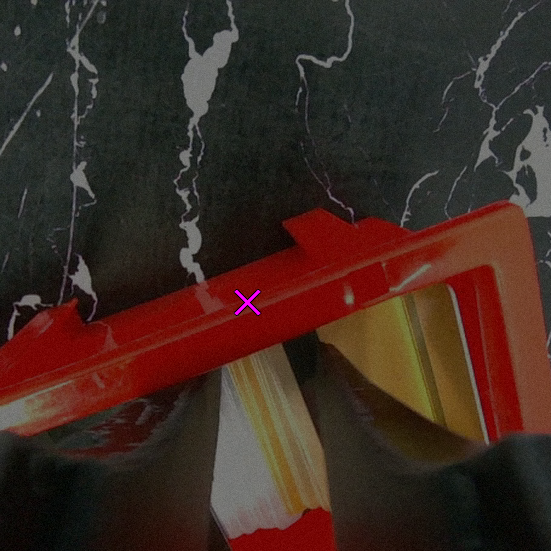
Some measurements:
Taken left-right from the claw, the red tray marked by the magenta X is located 0.004 m to the left.
